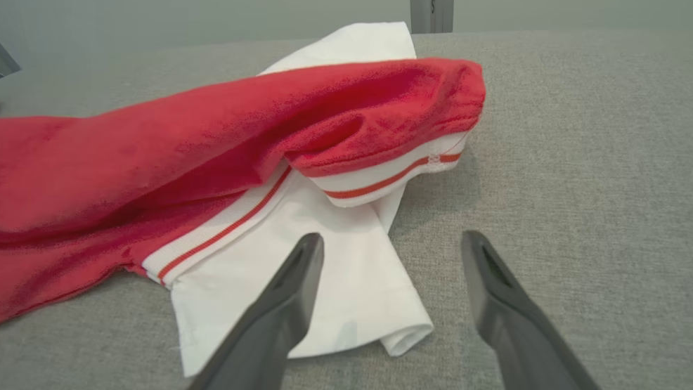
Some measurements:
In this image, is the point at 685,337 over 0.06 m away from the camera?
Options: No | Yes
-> Yes
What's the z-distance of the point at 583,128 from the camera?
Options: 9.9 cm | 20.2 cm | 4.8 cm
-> 20.2 cm
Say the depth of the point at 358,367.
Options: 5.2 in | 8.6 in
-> 5.2 in
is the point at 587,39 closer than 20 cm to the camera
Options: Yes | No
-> No
